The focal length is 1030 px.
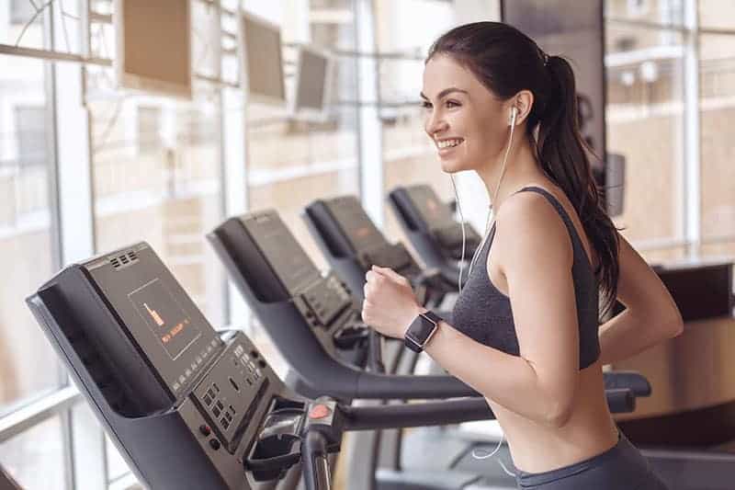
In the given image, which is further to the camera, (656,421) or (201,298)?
(201,298)

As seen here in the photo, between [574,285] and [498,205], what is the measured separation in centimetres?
19

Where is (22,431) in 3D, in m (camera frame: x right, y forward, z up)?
(-1.01, 3.00, -0.54)

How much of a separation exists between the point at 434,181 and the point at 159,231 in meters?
2.94

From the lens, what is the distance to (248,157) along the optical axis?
5.09 metres

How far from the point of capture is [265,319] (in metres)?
2.46

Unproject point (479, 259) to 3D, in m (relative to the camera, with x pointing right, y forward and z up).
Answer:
(0.17, 1.54, -0.02)

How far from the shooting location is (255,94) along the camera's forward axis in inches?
169

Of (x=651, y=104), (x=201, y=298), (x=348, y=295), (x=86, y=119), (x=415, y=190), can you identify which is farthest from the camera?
(x=651, y=104)

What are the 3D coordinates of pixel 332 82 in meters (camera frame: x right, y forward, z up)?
(-0.20, 5.86, 0.93)

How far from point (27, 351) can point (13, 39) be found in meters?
1.24

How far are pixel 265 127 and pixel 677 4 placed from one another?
14.4 feet

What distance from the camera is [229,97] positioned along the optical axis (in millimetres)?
5004

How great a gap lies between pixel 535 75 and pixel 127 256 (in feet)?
2.37

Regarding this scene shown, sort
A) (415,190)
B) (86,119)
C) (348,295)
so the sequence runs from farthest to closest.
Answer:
(415,190)
(86,119)
(348,295)

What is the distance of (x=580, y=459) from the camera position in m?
1.53

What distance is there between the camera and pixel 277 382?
201 cm

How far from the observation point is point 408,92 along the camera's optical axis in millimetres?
6953

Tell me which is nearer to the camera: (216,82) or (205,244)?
(216,82)

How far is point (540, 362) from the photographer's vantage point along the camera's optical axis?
1.39 metres

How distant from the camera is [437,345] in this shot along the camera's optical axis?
147cm

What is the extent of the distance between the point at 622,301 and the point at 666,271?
1.96 m

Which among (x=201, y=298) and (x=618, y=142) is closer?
(x=201, y=298)
